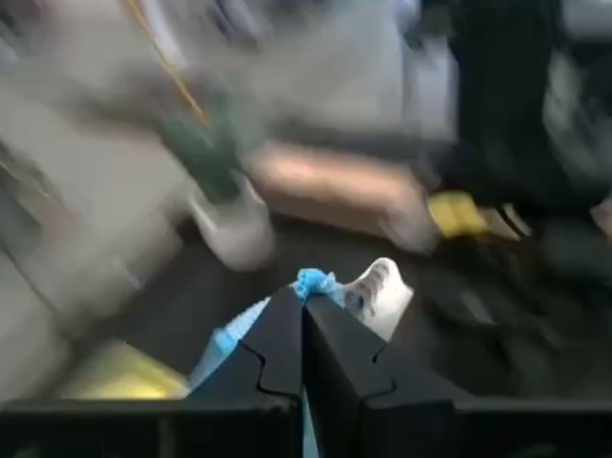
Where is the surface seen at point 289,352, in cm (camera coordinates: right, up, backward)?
(-0.3, -2.0, -7.1)

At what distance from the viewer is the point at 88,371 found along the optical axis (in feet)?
1.772

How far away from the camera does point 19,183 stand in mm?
2857

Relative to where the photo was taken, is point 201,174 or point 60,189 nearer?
point 201,174

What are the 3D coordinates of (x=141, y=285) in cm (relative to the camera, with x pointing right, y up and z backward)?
(-25.4, -8.7, -65.7)

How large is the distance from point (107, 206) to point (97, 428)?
2853 mm

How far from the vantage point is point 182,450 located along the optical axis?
0.035m

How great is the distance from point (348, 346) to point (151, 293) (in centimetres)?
61.9

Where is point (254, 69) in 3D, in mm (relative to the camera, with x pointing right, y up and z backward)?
(-394, 1203, -3302)

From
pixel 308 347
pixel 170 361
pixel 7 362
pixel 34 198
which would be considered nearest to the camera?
pixel 308 347

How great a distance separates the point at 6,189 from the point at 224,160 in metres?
2.958

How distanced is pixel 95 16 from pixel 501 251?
3800mm

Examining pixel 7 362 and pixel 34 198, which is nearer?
pixel 7 362

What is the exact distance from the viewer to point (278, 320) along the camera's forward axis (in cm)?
8.5

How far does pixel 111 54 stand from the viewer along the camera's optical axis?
3466 millimetres

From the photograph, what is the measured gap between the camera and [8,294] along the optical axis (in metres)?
2.119

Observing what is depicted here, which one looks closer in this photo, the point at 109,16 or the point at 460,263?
the point at 460,263

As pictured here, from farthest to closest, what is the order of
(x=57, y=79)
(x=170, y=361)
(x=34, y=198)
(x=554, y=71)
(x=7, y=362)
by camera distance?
1. (x=57, y=79)
2. (x=34, y=198)
3. (x=7, y=362)
4. (x=170, y=361)
5. (x=554, y=71)

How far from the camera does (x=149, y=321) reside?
60.2 cm

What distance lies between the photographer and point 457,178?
49.7 centimetres

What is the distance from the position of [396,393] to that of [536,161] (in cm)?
39.8

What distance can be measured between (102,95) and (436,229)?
3670mm

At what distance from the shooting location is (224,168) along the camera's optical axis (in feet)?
1.912
